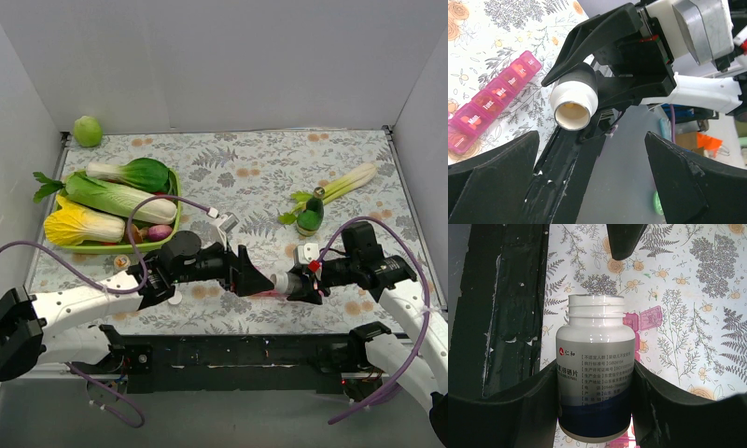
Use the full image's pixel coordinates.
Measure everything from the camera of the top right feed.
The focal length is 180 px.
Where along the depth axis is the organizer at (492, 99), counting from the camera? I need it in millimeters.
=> 261
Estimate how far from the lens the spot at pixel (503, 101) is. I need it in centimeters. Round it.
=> 27
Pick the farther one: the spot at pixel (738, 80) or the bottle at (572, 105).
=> spot at pixel (738, 80)
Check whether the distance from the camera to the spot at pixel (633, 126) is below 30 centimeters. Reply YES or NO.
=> NO
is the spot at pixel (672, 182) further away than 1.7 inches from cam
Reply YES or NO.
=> YES
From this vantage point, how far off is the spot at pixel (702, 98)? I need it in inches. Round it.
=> 14
